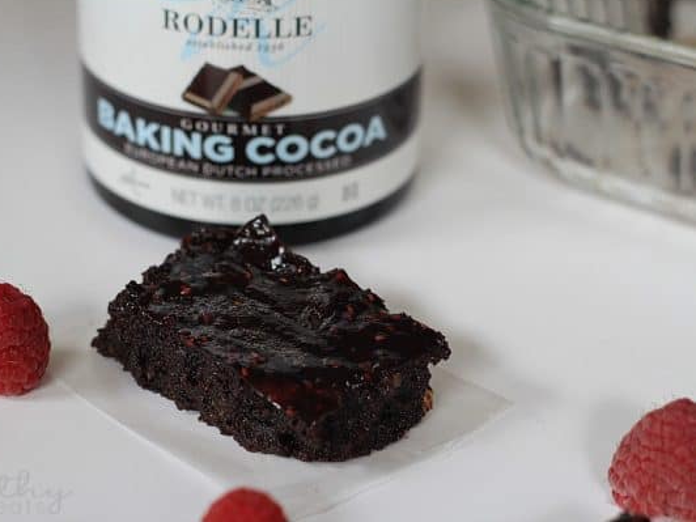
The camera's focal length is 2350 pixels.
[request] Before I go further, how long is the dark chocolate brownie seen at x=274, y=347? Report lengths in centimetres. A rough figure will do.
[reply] approximately 7 cm
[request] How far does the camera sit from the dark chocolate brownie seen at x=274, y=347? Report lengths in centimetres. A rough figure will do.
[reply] approximately 46 cm
